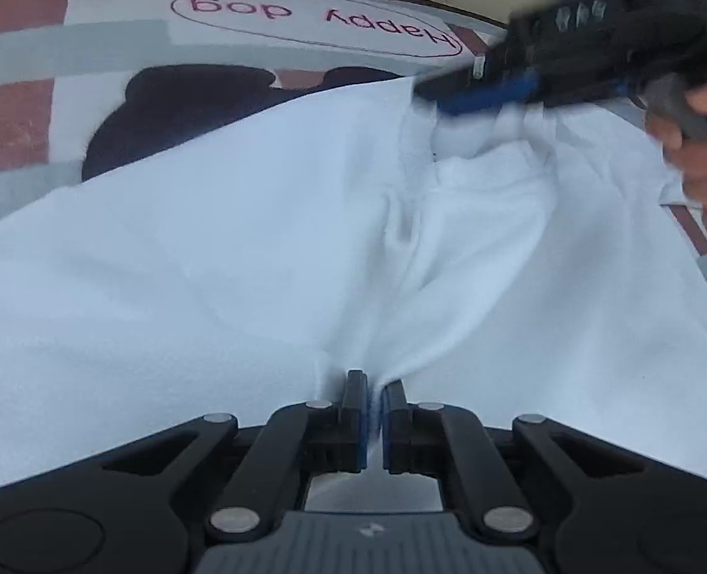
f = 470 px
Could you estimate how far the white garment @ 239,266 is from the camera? about 0.169 meters
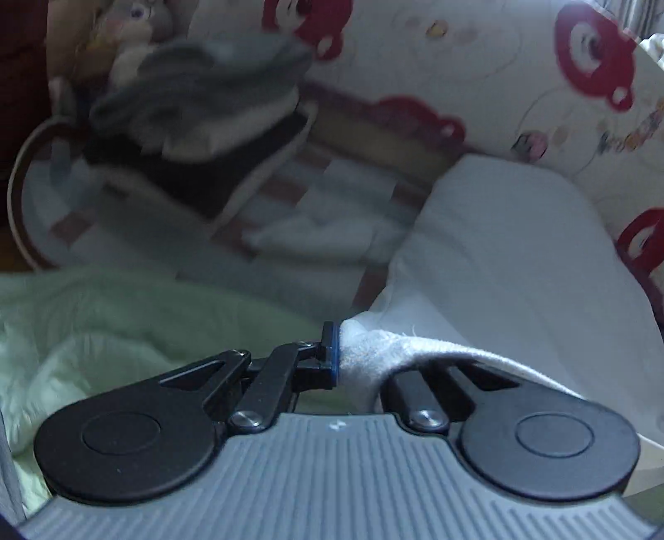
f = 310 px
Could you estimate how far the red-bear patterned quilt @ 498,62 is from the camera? about 0.433 meters
